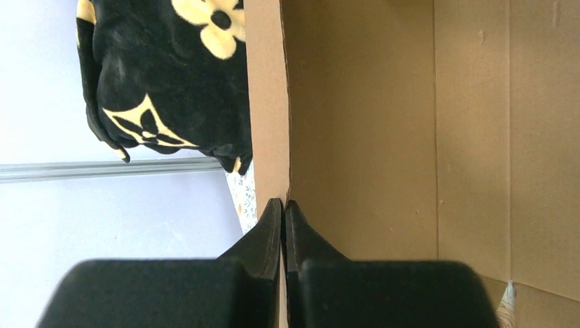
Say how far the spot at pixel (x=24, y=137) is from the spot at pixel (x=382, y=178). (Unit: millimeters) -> approx. 753 millimeters
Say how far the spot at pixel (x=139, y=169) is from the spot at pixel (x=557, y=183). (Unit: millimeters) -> approx. 840 millimeters
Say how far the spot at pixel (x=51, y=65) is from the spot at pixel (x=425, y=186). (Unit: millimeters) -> approx. 657 millimeters
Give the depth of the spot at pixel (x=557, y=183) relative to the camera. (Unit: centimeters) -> approx. 18.7 centimeters
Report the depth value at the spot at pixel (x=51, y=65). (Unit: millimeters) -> approx. 535 millimeters
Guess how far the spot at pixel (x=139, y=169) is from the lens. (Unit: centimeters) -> approx. 79.2 centimeters
